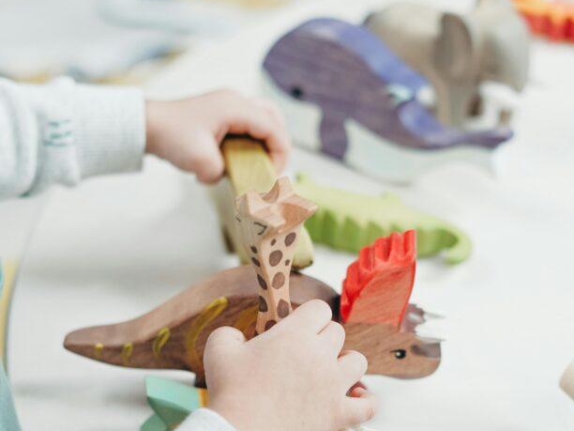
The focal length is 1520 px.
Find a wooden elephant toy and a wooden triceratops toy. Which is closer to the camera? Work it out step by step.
Wooden elephant toy: pixel (459, 49), depth ≈ 106.0 cm
Wooden triceratops toy: pixel (264, 309), depth ≈ 76.9 cm
Depths: 76.9 < 106.0
Answer: wooden triceratops toy
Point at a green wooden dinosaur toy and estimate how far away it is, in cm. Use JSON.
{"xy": [376, 222], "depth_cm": 93.8}
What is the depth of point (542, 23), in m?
1.21
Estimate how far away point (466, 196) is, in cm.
102.9
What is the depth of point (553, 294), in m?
0.93
